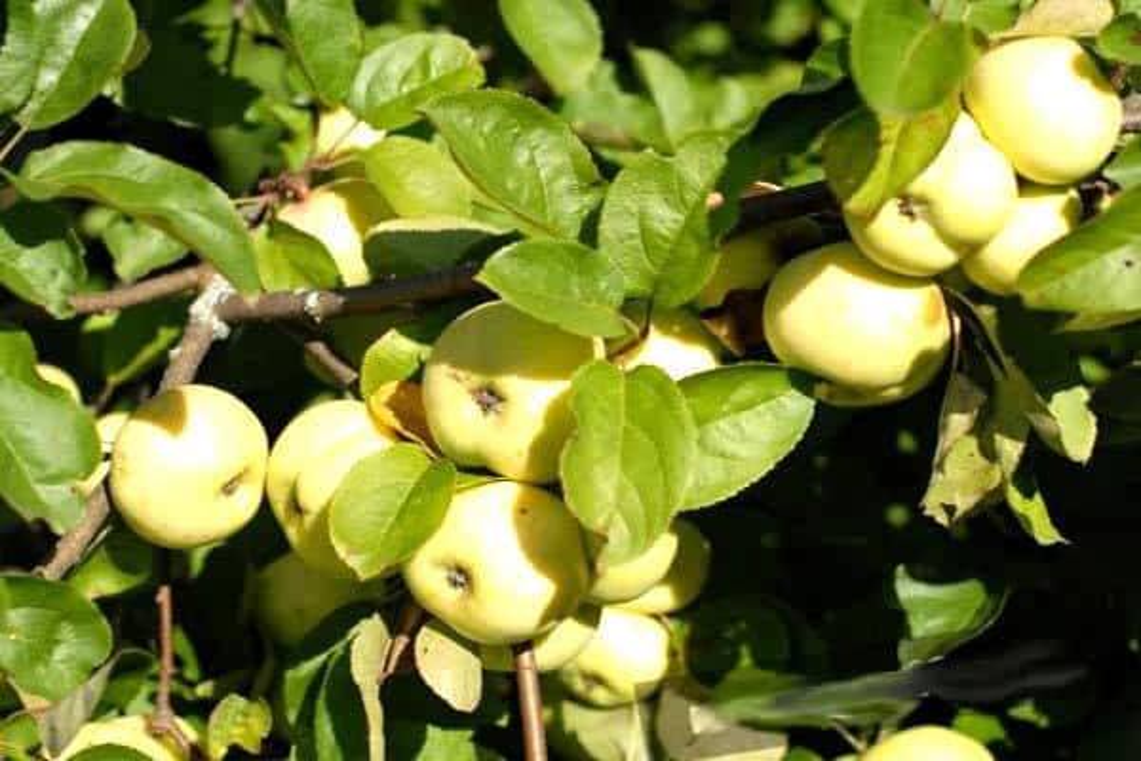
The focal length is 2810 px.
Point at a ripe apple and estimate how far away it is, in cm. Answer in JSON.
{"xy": [856, 326], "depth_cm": 89.6}
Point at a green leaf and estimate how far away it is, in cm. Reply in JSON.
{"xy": [147, 198], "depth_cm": 91.3}
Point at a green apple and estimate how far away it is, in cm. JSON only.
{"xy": [501, 564], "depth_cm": 91.1}
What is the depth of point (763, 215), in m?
0.927
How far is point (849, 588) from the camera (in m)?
1.192
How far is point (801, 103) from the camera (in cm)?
89.1
